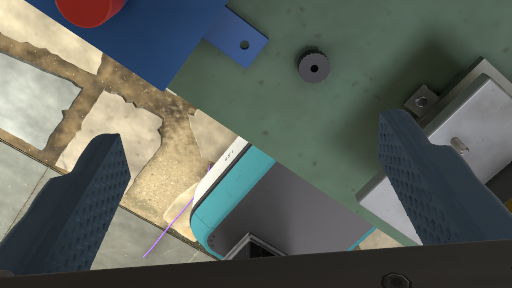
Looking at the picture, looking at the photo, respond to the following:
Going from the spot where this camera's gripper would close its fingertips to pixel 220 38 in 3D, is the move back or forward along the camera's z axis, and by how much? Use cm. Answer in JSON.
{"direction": "forward", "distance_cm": 19.5}

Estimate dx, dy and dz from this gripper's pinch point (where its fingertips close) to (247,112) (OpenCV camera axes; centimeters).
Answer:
(-0.6, -2.9, 23.3)

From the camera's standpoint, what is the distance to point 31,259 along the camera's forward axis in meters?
0.102

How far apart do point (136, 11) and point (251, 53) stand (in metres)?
0.127

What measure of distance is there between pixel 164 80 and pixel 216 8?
0.057 m

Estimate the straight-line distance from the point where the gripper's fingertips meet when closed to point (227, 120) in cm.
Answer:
23.8

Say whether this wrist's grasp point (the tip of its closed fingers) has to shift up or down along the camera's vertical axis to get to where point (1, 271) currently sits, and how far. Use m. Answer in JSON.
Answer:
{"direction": "down", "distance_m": 0.027}

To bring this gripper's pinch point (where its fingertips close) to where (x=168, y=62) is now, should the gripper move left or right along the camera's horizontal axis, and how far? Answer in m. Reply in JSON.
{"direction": "left", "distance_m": 0.053}

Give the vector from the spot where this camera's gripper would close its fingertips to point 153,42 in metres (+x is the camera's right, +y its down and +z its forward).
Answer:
(-0.061, -0.063, 0.103)

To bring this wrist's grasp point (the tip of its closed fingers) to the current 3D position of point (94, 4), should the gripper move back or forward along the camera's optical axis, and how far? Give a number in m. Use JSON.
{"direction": "forward", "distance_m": 0.049}

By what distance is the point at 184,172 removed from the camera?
1418 mm

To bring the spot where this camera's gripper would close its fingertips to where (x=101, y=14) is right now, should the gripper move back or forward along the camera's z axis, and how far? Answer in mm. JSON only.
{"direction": "forward", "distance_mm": 51}

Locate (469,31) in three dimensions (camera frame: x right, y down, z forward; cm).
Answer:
(18.0, -9.5, 36.5)

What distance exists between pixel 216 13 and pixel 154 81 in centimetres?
6.0

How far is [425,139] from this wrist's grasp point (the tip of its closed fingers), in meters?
0.062

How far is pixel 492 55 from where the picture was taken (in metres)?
0.375

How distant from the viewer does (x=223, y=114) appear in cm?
39.7

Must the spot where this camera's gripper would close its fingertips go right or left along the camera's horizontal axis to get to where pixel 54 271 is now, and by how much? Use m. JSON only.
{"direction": "left", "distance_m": 0.047}

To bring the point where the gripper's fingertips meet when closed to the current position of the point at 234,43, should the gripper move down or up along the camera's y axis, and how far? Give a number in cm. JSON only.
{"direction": "up", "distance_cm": 8.4}

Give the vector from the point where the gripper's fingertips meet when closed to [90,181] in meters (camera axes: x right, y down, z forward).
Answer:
(-0.048, 0.011, -0.033)
